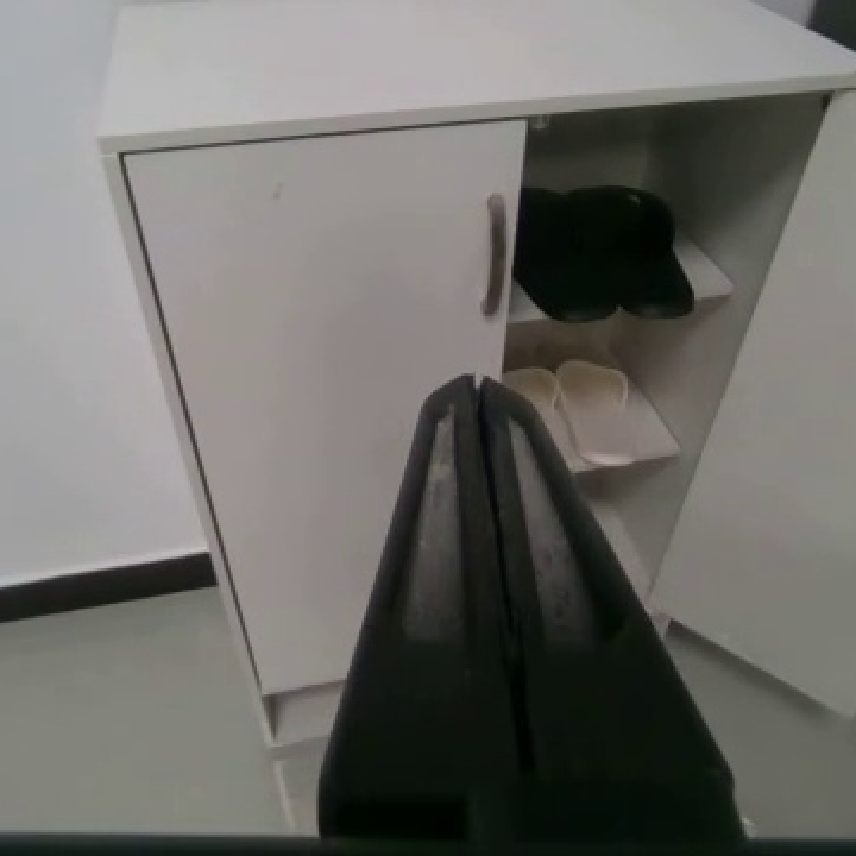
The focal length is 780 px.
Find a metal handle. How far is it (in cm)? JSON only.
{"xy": [498, 200], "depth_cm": 56.0}
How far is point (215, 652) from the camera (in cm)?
116.5
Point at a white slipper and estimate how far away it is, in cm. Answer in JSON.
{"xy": [593, 384], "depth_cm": 98.5}
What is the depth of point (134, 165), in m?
0.48
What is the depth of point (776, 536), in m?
0.86
